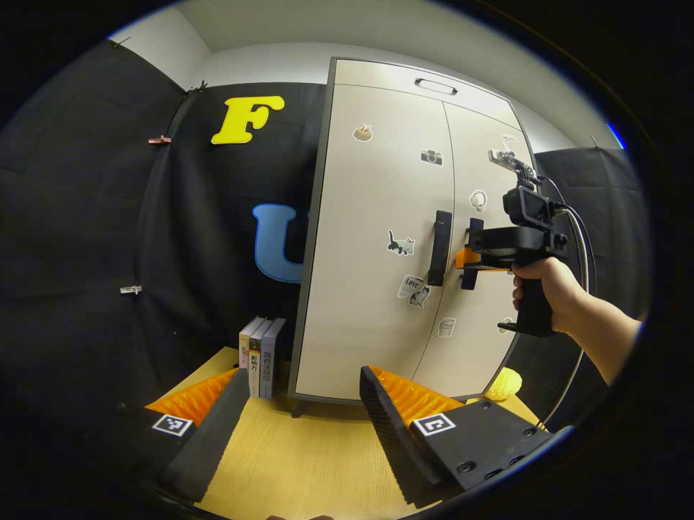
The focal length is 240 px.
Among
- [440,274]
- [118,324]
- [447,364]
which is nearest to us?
[440,274]

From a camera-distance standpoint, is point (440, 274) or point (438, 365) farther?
point (438, 365)

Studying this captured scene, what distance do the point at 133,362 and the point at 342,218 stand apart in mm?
1074

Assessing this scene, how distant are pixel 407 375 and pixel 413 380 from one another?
2.4 cm

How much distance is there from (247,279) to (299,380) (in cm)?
50.2

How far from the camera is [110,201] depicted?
0.463 m

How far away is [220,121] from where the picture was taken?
709mm

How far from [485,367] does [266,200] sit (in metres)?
0.911

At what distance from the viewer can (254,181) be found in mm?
767

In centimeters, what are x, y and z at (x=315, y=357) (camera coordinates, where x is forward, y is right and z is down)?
(43.9, -5.8, 22.9)

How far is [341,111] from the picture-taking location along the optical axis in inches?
15.31

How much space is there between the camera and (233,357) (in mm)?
764

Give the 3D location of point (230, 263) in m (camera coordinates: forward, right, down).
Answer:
(0.786, -0.435, 0.013)

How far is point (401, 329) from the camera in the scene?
43.6 cm

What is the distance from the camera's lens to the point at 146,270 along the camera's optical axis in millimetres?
674

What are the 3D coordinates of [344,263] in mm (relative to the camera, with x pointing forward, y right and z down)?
(418, -4, 7)

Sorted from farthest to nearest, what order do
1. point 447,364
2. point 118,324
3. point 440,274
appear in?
1. point 118,324
2. point 447,364
3. point 440,274

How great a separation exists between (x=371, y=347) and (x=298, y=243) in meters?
0.509

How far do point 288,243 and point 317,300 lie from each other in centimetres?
43.7

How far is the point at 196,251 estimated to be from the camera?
75.6 cm

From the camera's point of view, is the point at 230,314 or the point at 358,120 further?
the point at 230,314

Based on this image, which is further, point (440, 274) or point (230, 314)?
point (230, 314)

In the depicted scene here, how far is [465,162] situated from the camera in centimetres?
40.4
